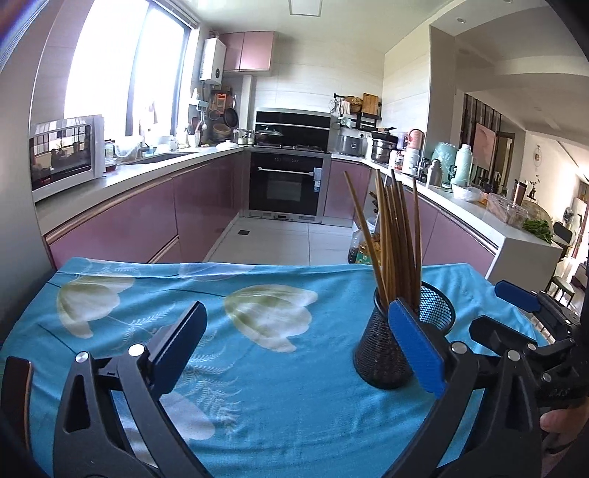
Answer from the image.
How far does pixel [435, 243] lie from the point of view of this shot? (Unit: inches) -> 35.4 in
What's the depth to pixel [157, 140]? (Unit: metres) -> 1.397 m
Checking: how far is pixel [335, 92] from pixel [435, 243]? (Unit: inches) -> 91.5 in
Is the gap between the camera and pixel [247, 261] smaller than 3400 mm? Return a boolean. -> true
